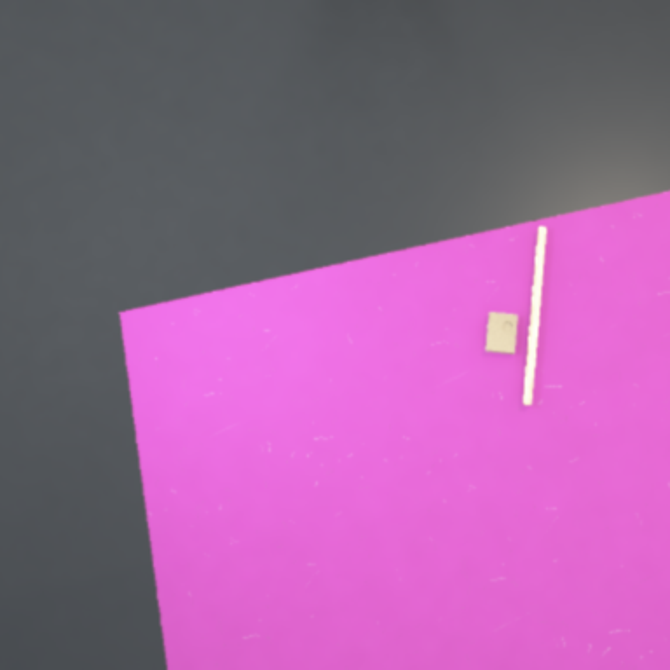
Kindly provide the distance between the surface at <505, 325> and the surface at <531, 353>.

2.3 inches.

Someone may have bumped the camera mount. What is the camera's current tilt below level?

75 deg.

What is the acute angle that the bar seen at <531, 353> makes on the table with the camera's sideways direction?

82 deg.

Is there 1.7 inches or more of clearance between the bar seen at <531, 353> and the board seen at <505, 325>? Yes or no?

No.

